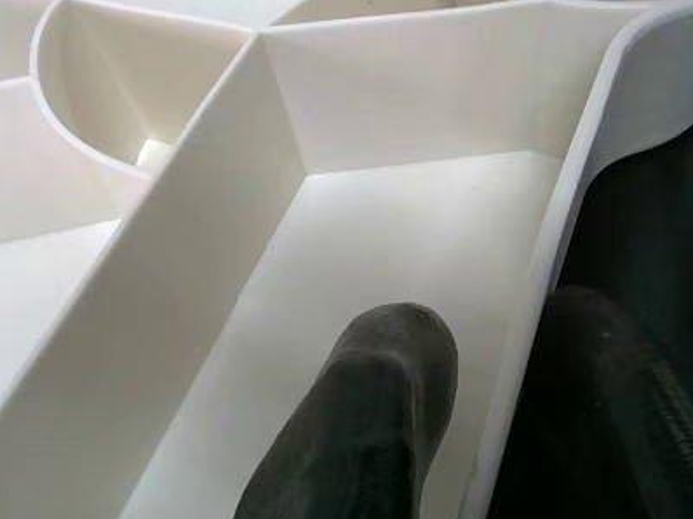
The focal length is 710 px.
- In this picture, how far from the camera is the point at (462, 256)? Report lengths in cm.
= 13.5
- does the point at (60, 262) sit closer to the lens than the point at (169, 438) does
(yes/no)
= no
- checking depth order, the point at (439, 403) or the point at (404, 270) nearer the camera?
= point at (439, 403)
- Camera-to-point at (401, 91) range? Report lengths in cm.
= 12.2
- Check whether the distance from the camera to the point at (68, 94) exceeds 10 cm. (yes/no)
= yes
